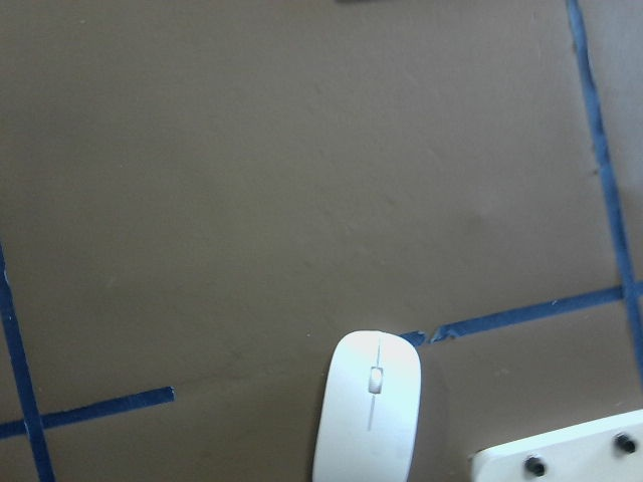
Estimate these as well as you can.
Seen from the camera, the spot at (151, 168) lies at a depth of 29.5 centimetres.
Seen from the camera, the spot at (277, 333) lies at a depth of 29.9 centimetres.
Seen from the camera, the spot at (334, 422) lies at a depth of 27.7 centimetres.
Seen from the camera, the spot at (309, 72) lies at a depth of 29.8 centimetres.
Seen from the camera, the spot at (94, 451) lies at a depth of 29.5 centimetres.
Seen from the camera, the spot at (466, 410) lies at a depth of 30.4 centimetres.
